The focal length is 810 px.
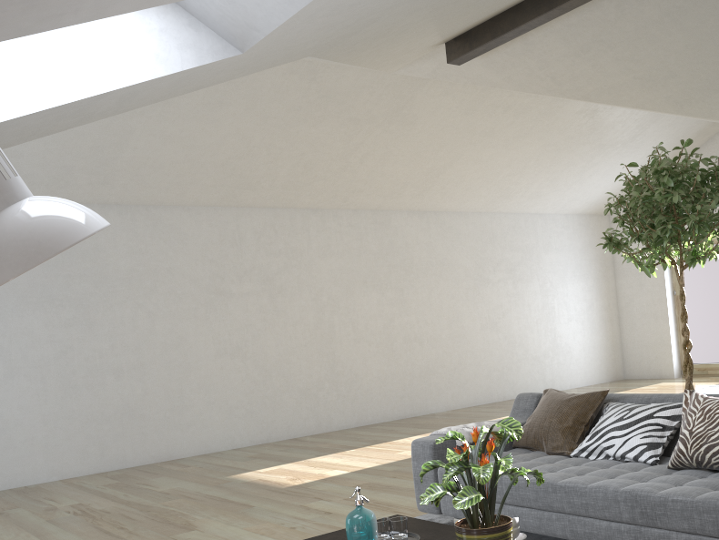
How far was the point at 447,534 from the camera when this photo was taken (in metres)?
3.04

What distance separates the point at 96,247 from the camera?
873cm

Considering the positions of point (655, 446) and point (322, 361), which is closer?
point (655, 446)

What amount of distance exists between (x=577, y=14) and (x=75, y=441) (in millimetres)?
6243

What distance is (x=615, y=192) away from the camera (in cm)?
1252

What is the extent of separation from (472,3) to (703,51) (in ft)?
7.84

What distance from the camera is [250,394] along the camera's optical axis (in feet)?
31.0

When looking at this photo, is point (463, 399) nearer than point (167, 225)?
No

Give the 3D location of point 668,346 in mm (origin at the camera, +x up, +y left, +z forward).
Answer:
(-1198, -4890, 12358)

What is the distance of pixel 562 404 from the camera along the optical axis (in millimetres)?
4220

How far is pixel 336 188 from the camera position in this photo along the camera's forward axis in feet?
32.5

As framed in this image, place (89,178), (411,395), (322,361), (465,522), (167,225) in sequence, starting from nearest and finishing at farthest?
(465,522) → (89,178) → (167,225) → (322,361) → (411,395)

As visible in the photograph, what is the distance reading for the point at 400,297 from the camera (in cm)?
1078

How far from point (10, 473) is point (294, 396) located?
10.2 ft

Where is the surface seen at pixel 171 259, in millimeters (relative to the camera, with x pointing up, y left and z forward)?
(99, 2048, 9156)

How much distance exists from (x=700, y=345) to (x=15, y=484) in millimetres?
9573

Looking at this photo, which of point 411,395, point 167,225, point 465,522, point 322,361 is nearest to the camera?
point 465,522

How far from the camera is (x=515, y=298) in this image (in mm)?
11915

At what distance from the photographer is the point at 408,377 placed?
10682 mm

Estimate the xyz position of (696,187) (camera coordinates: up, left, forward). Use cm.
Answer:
(46, -185, 433)

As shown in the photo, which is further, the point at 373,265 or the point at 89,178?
the point at 373,265

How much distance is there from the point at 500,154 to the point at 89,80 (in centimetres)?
741

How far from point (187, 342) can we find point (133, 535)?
13.2ft
